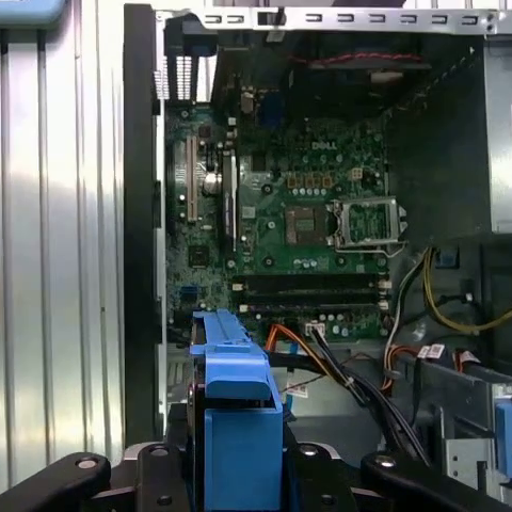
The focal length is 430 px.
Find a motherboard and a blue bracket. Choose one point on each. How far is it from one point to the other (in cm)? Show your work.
Motherboard: pixel (278, 210), depth: about 43.6 cm
Blue bracket: pixel (242, 436), depth: about 11.3 cm
Offset across the image: about 12.1 cm
Depth offset = 43.6 - 11.3 = 32.3 cm
Total distance = sqrt(offset across the image^2 + depth offset^2) = sqrt(12.1^2 + 32.3^2) = 34.5 cm
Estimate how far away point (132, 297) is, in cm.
27.1
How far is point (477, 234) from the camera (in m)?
0.313
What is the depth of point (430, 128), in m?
0.371
